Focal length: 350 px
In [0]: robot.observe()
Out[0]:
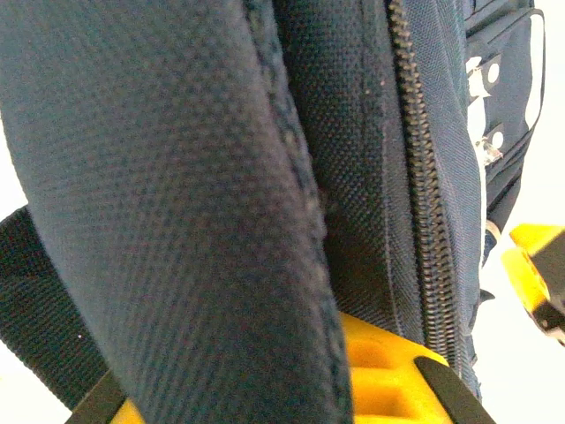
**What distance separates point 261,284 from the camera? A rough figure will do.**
approximately 47 millimetres

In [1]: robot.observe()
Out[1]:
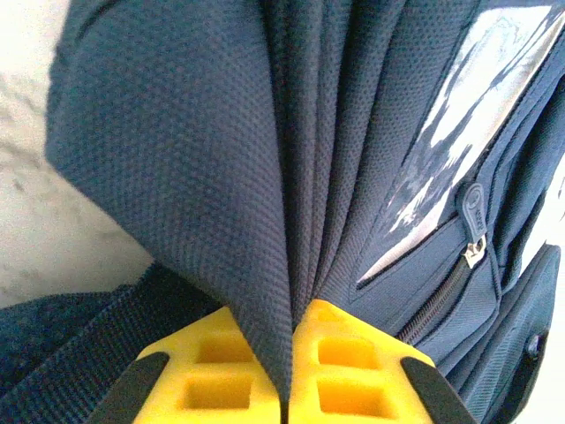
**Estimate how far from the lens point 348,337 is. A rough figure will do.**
approximately 71 millimetres

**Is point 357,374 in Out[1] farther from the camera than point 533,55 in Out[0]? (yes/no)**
no

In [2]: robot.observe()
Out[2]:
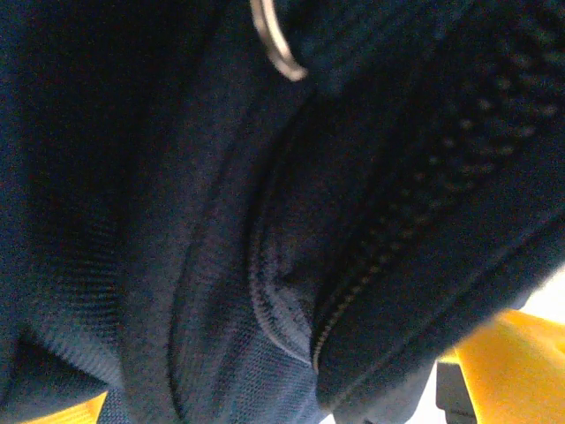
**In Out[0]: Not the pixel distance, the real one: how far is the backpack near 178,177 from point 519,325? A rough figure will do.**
approximately 650 millimetres

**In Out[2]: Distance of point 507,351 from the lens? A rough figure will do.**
approximately 71 millimetres

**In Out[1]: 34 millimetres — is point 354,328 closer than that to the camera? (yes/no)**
no

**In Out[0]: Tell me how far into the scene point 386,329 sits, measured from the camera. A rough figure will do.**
approximately 83 millimetres

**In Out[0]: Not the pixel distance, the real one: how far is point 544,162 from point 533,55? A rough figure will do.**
approximately 158 millimetres

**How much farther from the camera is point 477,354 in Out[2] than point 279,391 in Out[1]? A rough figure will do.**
25 millimetres

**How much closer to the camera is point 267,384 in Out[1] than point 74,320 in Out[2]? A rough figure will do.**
20 millimetres

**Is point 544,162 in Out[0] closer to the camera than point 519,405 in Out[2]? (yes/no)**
no

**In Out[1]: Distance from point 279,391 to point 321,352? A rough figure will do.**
approximately 16 millimetres

